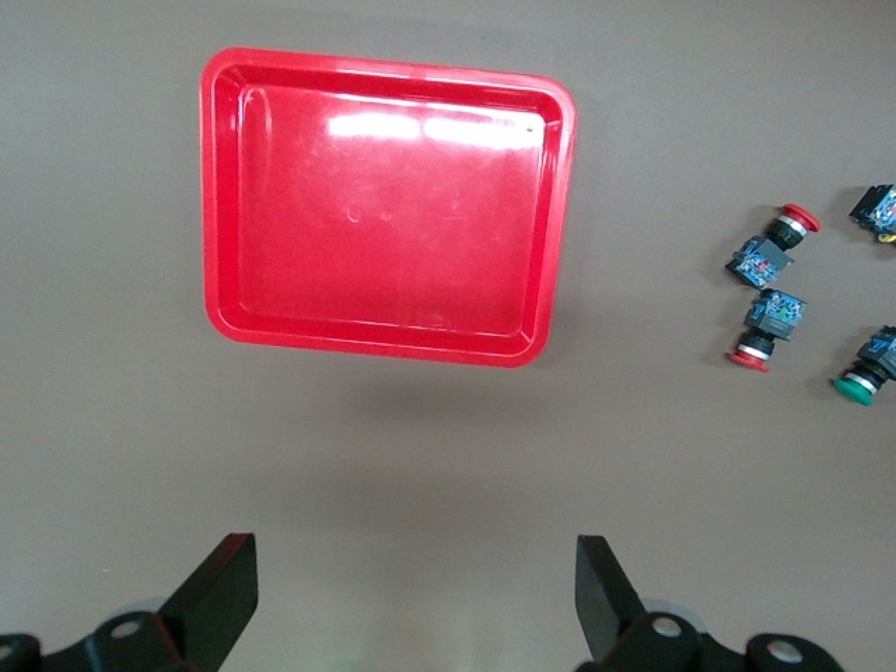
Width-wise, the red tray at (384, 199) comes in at 33 centimetres.
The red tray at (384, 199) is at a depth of 52 centimetres.
